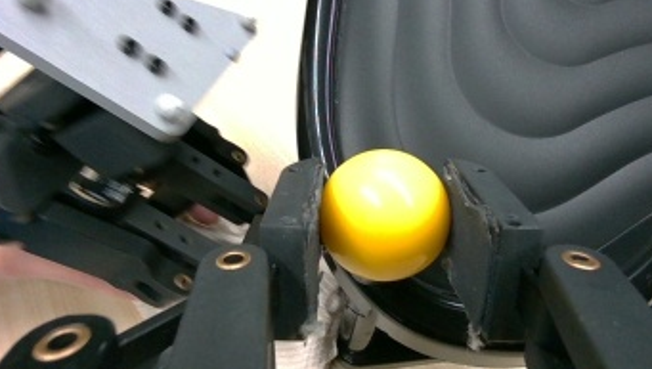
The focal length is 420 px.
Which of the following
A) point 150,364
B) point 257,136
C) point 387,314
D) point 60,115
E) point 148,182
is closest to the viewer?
point 150,364

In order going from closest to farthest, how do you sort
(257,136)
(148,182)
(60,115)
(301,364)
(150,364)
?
(150,364)
(60,115)
(148,182)
(301,364)
(257,136)

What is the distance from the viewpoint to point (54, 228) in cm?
13.2

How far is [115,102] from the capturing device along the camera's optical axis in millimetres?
102

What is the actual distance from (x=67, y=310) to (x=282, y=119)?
6.63 inches

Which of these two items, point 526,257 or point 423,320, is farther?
point 423,320

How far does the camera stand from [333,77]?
13.1cm

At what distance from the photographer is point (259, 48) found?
0.339 meters

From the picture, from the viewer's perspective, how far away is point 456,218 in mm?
91

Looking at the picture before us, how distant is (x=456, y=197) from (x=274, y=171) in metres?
0.192

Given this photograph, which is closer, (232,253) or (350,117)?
(232,253)

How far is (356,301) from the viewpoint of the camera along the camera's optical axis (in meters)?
0.107

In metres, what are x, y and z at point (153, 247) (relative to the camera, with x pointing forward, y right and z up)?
(0.150, -0.060, -0.022)

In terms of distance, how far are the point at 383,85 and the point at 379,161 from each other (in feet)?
0.181

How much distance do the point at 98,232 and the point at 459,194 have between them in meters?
0.114

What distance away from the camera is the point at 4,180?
125mm

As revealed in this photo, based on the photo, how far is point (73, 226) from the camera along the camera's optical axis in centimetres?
13.4

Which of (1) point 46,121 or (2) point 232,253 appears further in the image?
(1) point 46,121

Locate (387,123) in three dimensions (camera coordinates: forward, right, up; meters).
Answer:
(0.140, 0.021, 0.021)

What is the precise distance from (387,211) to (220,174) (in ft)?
0.340

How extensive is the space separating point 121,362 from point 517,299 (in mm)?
66

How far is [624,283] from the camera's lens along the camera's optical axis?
6.1cm

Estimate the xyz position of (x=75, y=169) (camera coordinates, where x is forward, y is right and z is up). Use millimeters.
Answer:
(133, -78, 5)
